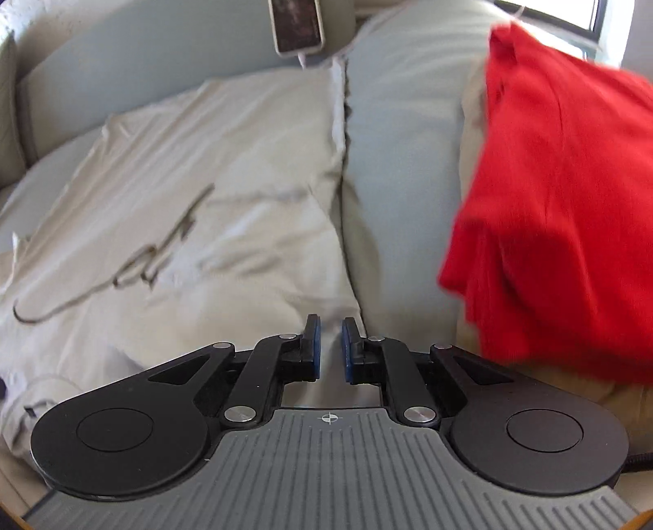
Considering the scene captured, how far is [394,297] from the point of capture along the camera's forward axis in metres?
0.168

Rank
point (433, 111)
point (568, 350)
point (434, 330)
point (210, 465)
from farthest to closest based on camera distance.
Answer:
point (433, 111)
point (434, 330)
point (568, 350)
point (210, 465)

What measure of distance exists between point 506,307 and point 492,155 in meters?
0.053

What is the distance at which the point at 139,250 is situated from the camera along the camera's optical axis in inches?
8.36

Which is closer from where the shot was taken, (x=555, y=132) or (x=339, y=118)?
(x=555, y=132)

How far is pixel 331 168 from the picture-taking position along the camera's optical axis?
0.845ft

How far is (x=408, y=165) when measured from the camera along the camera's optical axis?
208 mm

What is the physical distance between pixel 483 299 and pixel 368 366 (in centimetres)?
4.6

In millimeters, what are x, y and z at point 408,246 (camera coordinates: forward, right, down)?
(179, 45, -8)

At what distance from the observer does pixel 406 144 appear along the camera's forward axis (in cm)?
21.8

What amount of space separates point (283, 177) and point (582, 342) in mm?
241

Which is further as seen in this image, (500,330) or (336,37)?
(336,37)

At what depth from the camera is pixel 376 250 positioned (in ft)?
0.633

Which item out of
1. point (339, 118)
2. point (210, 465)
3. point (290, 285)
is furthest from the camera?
point (339, 118)

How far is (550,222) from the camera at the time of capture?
2.97 inches

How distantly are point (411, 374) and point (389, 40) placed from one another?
1.396 ft

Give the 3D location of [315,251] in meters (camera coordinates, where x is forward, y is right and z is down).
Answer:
(0.185, -0.011, -0.004)

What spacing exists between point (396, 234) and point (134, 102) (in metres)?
0.609

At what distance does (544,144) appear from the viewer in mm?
89

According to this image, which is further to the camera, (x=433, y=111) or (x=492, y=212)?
(x=433, y=111)

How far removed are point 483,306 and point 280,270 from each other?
11.8cm

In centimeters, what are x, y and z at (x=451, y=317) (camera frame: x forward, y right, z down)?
(14.3, 6.0, 3.0)

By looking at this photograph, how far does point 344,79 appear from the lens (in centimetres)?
36.5
